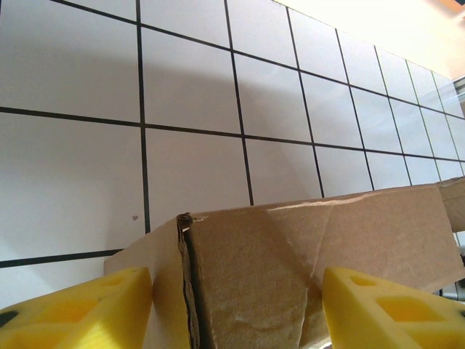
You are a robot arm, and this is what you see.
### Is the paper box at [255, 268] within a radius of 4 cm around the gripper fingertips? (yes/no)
yes

